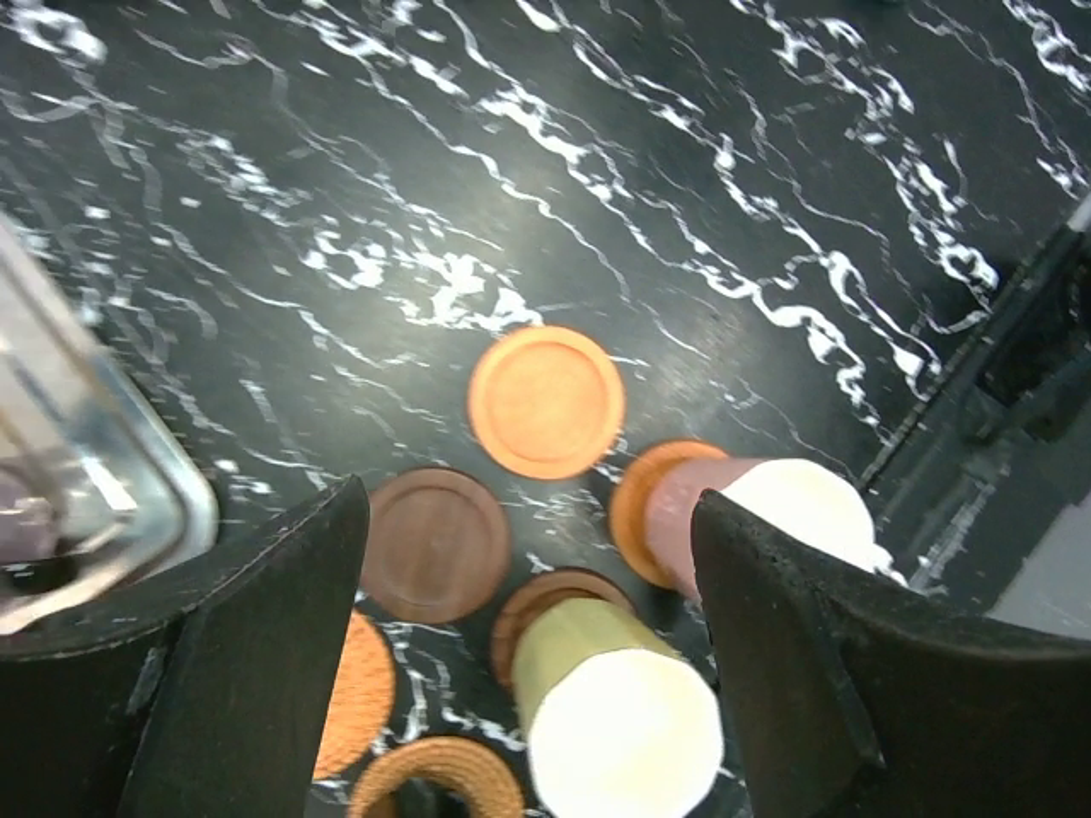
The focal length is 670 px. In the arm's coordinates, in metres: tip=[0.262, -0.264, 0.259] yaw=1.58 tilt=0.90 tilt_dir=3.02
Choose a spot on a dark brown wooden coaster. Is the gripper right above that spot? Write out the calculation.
Dark brown wooden coaster: at (437, 558)
Going straight down, the gripper lands at: (464, 453)
Error right in the image ≈ -0.016 m
Error up in the image ≈ -0.060 m
Image right, in the arm's axes = (cos(yaw), sin(yaw)) = (cos(1.58), sin(1.58)) = (-0.009, 1.000)
Image up, in the arm's axes = (-sin(yaw), cos(yaw)) = (-1.000, -0.009)
Move = error right * image right + error up * image up = -0.016 * (-0.009, 1.000) + (-0.060) * (-1.000, -0.009) = (0.060, -0.015) m
Goal = tip + move = (0.262, -0.264) + (0.060, -0.015) = (0.322, -0.279) m
Distance to move = sqrt(0.060^2 + (-0.015)^2) = 0.062 m
Lined up (within 0.02 m)? 0.062 >= 0.02, so no
